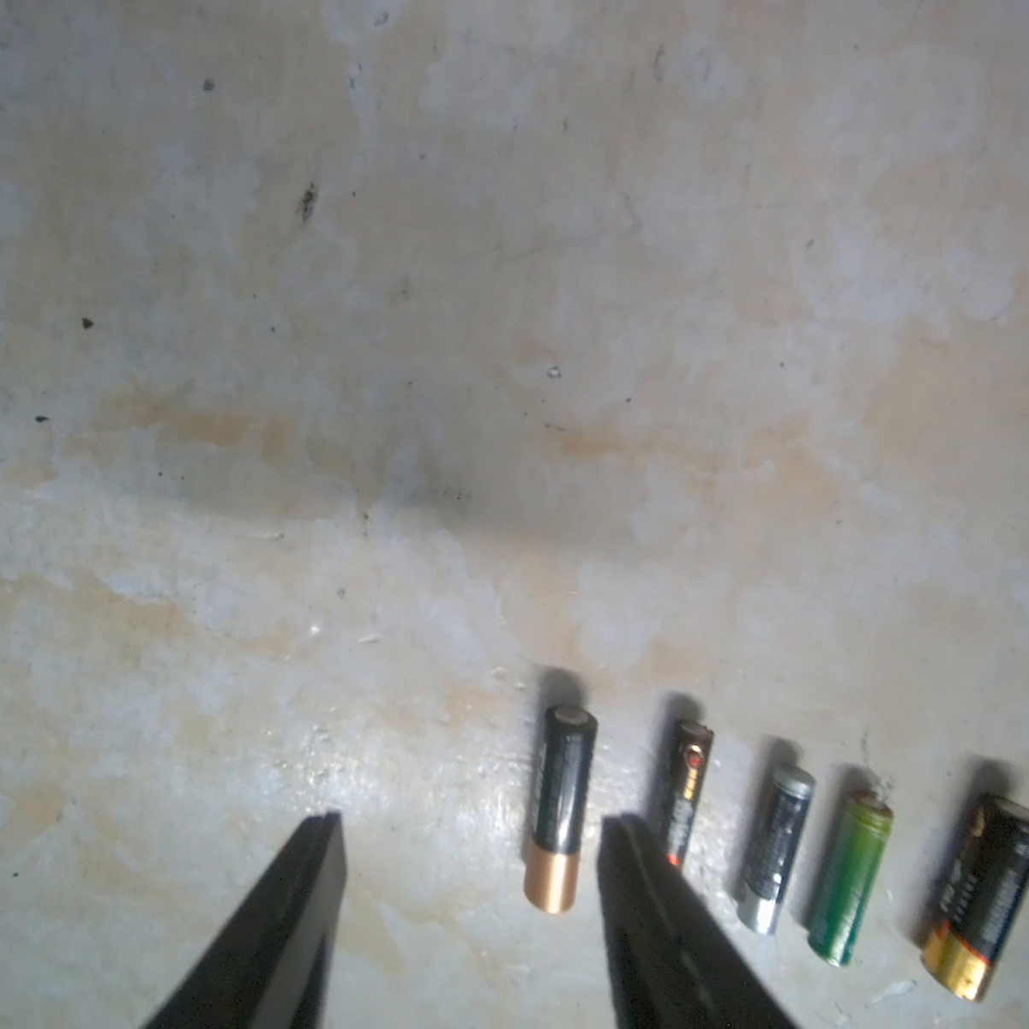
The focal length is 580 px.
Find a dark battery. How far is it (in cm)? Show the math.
Location: (1001, 848)
Edges: (945, 985), (1019, 804)
Size in pixels = sqrt((1019 - 945)**2 + (985 - 804)**2) = 196 px
Actual size ~ 5.0 cm
Depth = focal length * actual size / size in pixels = 580 * 5.0 / 196 = 14.8 cm
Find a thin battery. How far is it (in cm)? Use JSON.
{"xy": [692, 737], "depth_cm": 14.8}
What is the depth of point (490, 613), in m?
0.153
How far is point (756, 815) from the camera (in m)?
0.159
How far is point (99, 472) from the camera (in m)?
0.150
